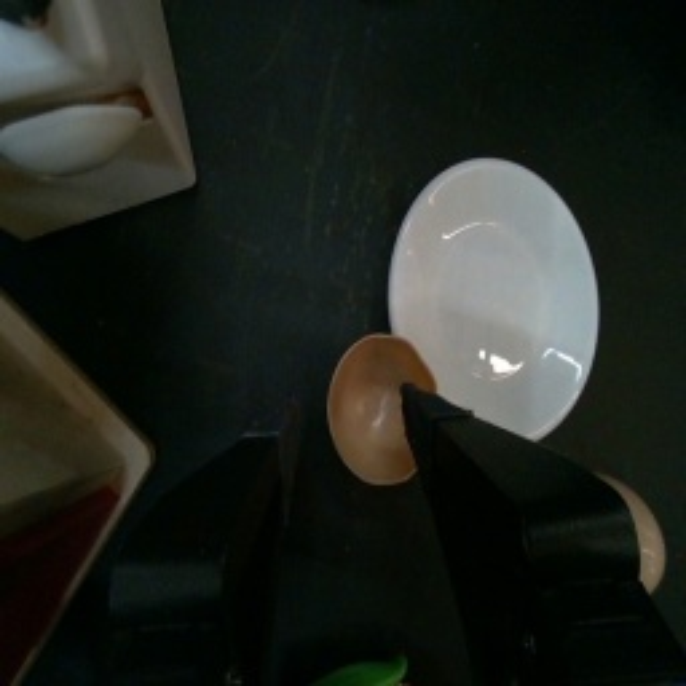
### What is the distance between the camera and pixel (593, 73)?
approx. 8.6in

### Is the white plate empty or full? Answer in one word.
Empty

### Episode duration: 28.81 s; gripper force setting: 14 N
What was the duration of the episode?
The episode lasted 28.81 s.

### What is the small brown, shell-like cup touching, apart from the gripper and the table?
The edge of the white plate

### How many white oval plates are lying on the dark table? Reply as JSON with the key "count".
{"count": 1}

